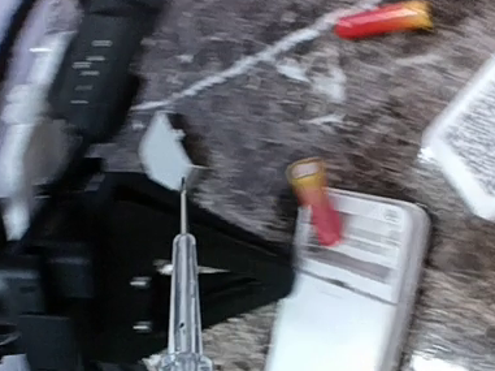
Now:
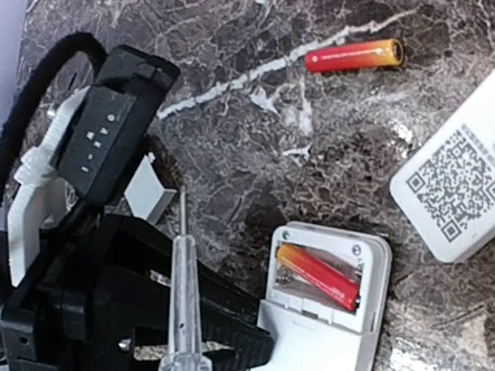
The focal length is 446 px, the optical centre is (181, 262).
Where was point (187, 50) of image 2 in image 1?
[215, 26]
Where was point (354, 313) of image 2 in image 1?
[386, 282]
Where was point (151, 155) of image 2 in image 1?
[181, 132]
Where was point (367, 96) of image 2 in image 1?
[397, 60]
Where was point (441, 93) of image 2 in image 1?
[474, 52]
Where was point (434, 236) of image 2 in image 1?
[476, 191]
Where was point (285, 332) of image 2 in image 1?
[311, 301]
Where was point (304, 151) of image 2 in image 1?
[335, 118]
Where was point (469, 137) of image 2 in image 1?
out of view
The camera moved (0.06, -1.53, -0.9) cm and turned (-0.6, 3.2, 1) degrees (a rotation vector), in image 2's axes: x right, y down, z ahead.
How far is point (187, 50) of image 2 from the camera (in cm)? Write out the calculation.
Same point in image 1: (215, 26)
Lens distortion: too large to triangulate
Estimated depth ≈ 25.1 cm
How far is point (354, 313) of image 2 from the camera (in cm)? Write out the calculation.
Same point in image 1: (386, 282)
Lens distortion: too large to triangulate
Estimated depth ≈ 15.7 cm
